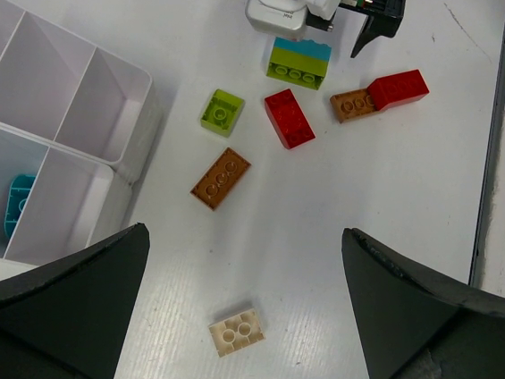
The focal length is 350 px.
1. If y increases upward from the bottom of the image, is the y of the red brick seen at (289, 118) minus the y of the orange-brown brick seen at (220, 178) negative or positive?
positive
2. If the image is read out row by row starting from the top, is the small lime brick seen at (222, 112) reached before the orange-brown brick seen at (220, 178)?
yes
